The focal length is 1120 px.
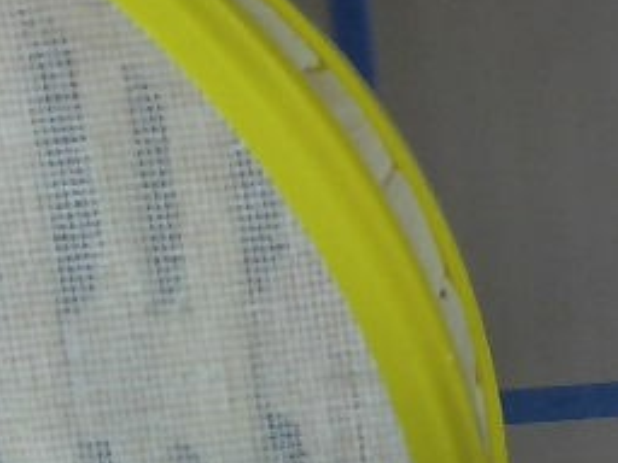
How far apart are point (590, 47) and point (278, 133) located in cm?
18.7

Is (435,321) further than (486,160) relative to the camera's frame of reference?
No

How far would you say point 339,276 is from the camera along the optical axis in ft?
0.41

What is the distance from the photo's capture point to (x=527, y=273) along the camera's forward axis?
29.9cm

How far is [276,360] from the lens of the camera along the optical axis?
0.19 m

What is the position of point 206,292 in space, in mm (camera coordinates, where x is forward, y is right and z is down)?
(189, -17, 10)

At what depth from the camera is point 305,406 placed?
18.9cm

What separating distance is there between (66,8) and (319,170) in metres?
0.07

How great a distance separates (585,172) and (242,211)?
5.50 inches

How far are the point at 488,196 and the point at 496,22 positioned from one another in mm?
46

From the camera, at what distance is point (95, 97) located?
18.2cm

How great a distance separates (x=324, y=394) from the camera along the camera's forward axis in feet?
0.61

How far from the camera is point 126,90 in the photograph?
7.08 inches

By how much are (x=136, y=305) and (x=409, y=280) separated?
3.19 inches

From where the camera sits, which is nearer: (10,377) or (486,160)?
(10,377)

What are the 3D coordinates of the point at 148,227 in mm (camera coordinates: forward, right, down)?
(188, -27, -1)

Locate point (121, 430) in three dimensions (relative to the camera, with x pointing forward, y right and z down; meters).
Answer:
(0.200, -0.032, 0.035)

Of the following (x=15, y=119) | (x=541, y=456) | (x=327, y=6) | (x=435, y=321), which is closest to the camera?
(x=435, y=321)

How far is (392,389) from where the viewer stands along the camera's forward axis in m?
0.12

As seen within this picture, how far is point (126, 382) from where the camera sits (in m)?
0.20

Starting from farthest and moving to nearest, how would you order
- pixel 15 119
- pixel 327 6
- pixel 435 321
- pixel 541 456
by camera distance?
pixel 541 456 → pixel 327 6 → pixel 15 119 → pixel 435 321

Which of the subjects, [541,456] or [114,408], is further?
[541,456]
